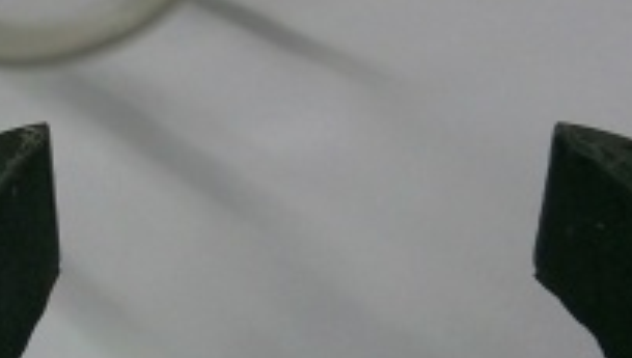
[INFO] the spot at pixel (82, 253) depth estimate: 0.191 m
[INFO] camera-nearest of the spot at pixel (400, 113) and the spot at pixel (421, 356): The spot at pixel (421, 356)
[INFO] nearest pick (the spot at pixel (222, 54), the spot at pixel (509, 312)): The spot at pixel (509, 312)
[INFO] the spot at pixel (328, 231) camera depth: 0.197 m
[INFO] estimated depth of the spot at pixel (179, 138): 0.217 m
